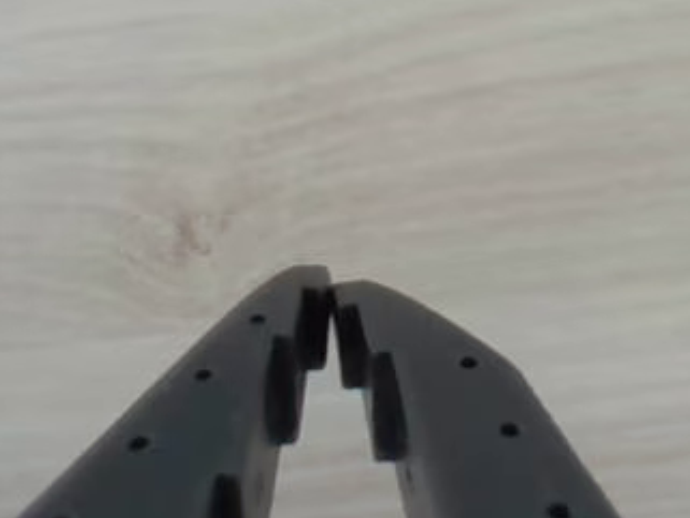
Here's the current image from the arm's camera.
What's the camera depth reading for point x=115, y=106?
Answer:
About 9.3 in from the camera.
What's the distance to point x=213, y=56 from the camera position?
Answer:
It's 9.3 in away.
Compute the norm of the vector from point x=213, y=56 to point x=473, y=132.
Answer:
Just about 2.2 in.
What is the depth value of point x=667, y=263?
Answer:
The depth is 8.8 in.
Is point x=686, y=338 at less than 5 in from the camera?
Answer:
nope
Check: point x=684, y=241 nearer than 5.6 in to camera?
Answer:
nope
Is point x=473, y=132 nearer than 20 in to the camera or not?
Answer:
yep
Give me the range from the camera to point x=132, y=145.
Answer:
9.3 in.
